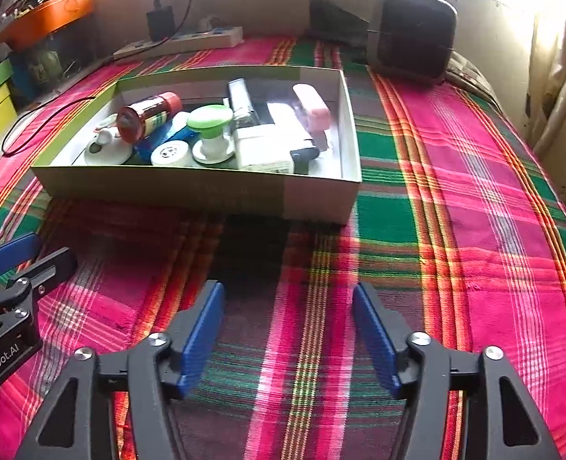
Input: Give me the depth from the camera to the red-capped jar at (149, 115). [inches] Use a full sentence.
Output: Relative to the camera, the red-capped jar at (149, 115) sits at a depth of 6.7 inches.
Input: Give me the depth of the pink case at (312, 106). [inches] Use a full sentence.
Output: Relative to the camera, the pink case at (312, 106) sits at a depth of 7.3 inches.
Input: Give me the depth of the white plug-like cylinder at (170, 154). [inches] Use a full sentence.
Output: Relative to the camera, the white plug-like cylinder at (170, 154) sits at a depth of 6.2 inches.
